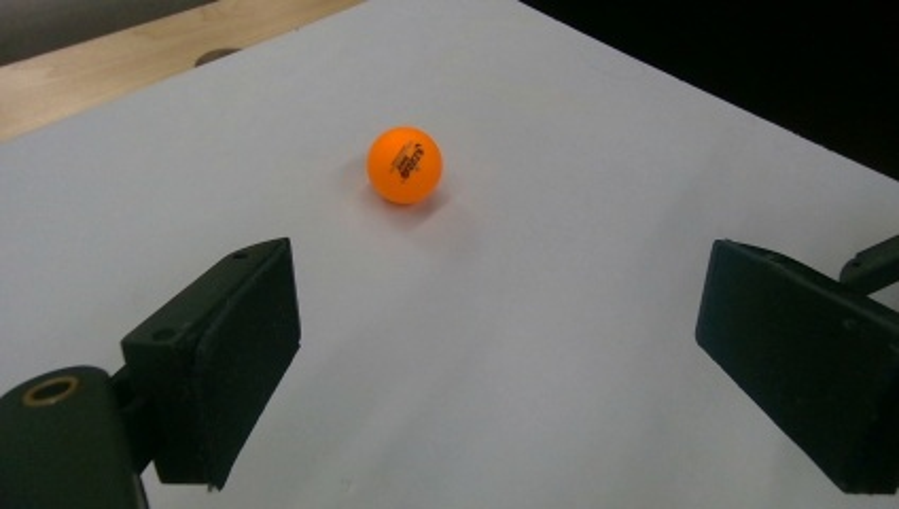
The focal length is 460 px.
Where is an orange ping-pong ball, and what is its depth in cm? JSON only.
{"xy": [403, 153], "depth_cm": 22.9}
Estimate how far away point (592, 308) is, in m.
0.233
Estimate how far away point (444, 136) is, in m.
0.297
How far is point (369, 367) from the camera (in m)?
0.196
